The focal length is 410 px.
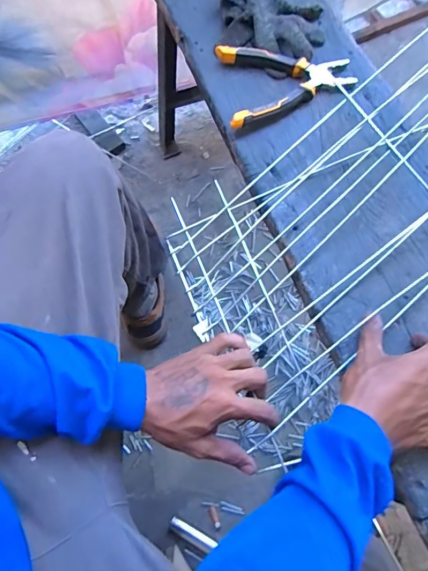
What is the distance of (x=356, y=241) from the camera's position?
48.8 cm

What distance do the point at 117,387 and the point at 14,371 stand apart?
0.283 feet

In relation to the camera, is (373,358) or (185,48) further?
(185,48)

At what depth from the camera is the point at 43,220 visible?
0.397 metres

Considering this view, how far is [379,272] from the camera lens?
1.560ft

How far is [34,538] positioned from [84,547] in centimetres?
4.2

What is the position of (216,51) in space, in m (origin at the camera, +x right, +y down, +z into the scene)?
(0.004, -0.327, 0.543)

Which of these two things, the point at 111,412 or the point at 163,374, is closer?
the point at 111,412

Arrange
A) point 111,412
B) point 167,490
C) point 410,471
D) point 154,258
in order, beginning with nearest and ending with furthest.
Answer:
point 111,412 → point 410,471 → point 154,258 → point 167,490

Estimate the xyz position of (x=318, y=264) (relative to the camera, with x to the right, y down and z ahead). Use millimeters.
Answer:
(124, -26, 479)

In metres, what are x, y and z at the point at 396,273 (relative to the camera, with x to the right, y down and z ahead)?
(0.216, -0.015, 0.476)

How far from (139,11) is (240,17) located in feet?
1.571

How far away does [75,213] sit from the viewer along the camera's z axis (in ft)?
1.326

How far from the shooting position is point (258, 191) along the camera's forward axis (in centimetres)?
51.4

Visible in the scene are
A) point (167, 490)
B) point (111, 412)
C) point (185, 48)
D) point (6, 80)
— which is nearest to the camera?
point (111, 412)

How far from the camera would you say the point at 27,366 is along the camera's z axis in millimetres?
359

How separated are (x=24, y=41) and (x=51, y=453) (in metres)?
0.789

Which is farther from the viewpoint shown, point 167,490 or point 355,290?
point 167,490

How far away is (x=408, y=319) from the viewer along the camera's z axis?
1.520ft

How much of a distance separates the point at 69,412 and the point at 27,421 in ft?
0.109

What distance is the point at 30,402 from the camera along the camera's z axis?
0.355 meters

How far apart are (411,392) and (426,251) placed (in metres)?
0.205

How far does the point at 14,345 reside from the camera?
36.6 centimetres
